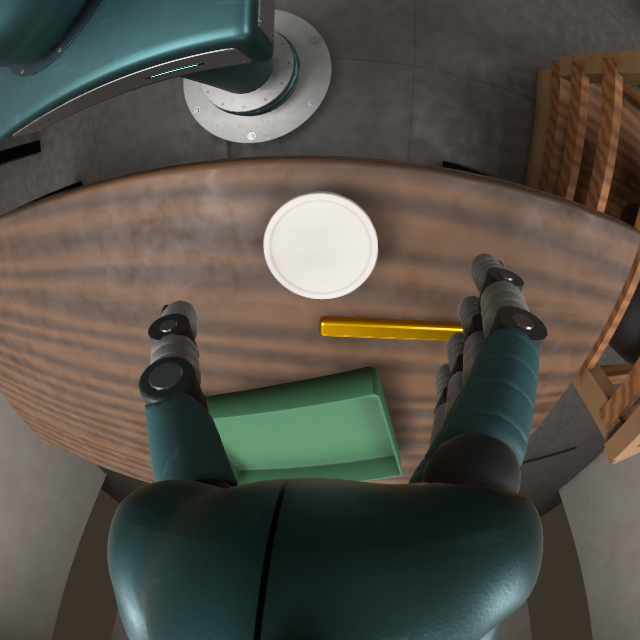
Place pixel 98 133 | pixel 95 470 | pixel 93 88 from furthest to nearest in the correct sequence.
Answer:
pixel 95 470
pixel 98 133
pixel 93 88

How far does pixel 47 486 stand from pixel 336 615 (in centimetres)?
394.8

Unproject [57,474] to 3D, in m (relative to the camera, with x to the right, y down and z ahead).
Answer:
(-2.978, 1.753, 2.071)

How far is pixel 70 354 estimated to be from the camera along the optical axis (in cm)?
40.5

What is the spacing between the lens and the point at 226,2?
106mm

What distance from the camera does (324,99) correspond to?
0.739 metres

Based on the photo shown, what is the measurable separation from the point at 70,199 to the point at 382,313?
15.89 inches

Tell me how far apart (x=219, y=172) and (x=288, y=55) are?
2.174 feet

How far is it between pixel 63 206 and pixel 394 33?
993mm

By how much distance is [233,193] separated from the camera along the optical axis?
25.2 cm

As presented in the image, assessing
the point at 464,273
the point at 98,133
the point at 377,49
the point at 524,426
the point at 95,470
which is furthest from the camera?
the point at 95,470

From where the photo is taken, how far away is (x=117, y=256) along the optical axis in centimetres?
29.2

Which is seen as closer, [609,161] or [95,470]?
[609,161]

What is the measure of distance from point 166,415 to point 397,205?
9.77 inches

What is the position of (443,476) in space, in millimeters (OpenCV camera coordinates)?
(20, 26, 41)

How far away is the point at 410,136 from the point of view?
0.798m

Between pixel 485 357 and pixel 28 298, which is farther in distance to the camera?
pixel 28 298

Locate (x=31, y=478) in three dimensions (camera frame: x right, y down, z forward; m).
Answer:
(-2.986, 1.640, 1.674)

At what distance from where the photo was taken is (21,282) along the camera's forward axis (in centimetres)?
31.8

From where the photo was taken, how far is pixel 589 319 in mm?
304

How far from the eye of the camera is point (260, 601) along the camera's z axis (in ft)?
0.064

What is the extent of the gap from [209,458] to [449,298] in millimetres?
296

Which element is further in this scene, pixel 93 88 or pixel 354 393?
pixel 354 393
